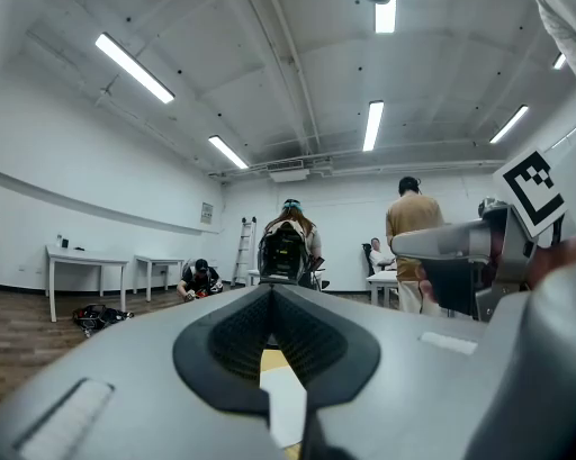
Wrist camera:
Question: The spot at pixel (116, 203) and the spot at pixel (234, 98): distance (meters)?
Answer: Roughly 5.69 m.

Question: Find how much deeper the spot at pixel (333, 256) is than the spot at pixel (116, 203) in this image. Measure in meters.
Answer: Estimated 3.93 m.

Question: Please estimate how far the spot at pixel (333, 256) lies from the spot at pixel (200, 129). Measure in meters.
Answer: The distance is about 8.28 m.

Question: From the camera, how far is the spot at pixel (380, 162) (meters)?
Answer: It's about 7.56 m away.

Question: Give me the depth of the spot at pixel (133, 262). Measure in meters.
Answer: About 5.21 m from the camera.

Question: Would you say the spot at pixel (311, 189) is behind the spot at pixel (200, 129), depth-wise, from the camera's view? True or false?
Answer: true

